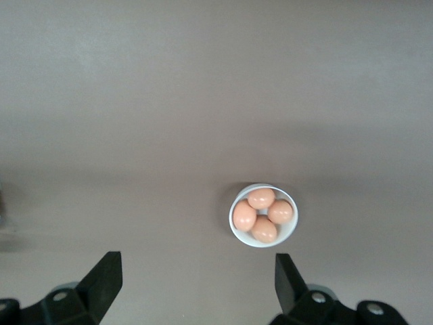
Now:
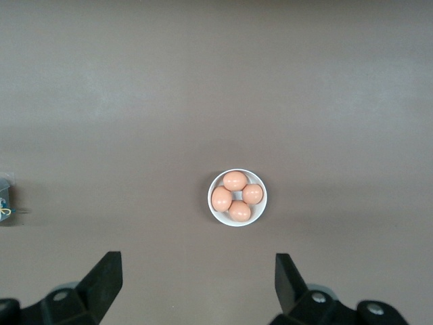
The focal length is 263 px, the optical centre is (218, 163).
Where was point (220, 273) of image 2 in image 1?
[235, 287]
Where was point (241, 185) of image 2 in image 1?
[268, 203]
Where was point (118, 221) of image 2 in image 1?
[124, 231]
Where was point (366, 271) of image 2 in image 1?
[391, 291]
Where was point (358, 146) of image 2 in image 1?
[407, 162]
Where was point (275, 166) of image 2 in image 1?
[308, 180]
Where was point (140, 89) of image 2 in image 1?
[151, 81]
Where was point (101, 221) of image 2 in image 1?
[104, 230]
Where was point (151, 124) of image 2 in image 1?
[163, 125]
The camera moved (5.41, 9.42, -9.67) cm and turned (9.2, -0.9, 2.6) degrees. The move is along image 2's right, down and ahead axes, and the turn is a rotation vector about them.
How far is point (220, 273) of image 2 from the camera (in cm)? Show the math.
Match in image 1: (235, 287)
Lens distortion: small
Without the rotation = (235, 287) rotated by (-9.2, 0.9, -2.6) degrees = (248, 342)
Parallax in y = 342 - 273 = 69 px
Pixels from centre = 342 - 163 = 179 px
Depth = (focal length × move down - pixels from centre × move ahead) / parallax = (263 × 9.42 - 179 × (-9.67)) / 69 = (2477.46 - (-1730.93)) / 69 = 4208.39 / 69 = 61.0 cm
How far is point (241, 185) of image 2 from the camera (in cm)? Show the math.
Match in image 1: (268, 203)
Lens distortion: small
Without the rotation = (268, 203) rotated by (-9.2, 0.9, -2.6) degrees = (277, 245)
Parallax in y = 245 - 185 = 60 px
Pixels from centre = 245 - 163 = 82 px
Depth = (focal length × move down - pixels from centre × move ahead) / parallax = (263 × 9.42 - 82 × (-9.67)) / 60 = (2477.46 - (-792.94)) / 60 = 3270.4 / 60 = 54.5 cm
